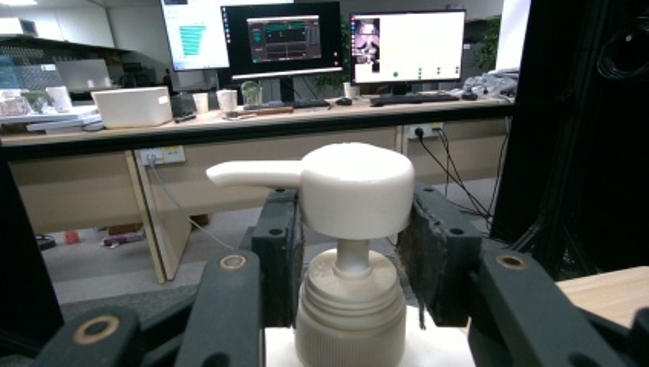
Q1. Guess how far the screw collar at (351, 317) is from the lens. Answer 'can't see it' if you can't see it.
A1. 81 mm

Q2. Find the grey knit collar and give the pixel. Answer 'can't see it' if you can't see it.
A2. can't see it

